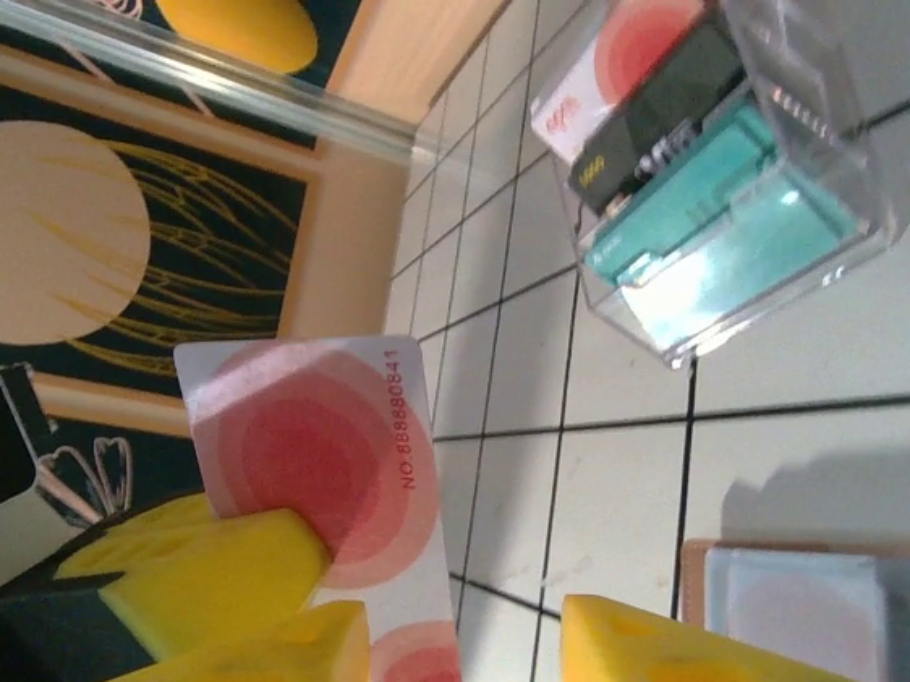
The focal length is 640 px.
- fingertips → the red-spotted card @ (313, 428): 5.0 cm
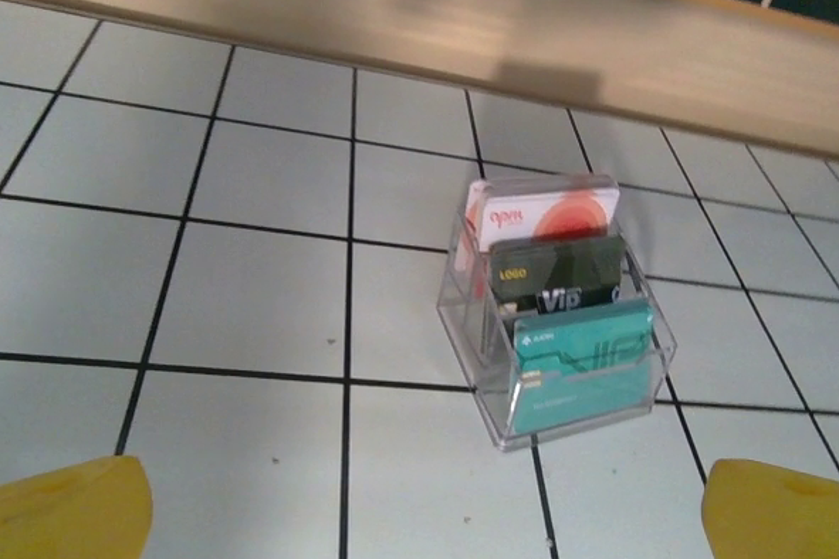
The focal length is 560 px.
- fingertips → the card holder @ (601, 378): 22.0 cm
